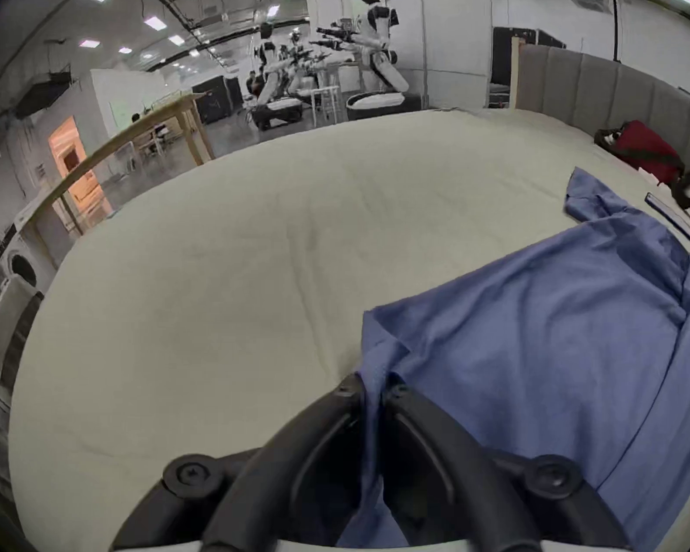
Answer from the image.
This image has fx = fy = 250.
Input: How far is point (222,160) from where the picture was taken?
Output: About 633 millimeters
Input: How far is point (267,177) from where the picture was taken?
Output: About 440 millimeters
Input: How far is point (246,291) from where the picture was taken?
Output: About 232 millimeters
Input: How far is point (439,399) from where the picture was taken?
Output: About 139 millimeters
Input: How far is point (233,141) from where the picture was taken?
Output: About 3091 millimeters
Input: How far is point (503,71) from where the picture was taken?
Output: About 2450 millimeters
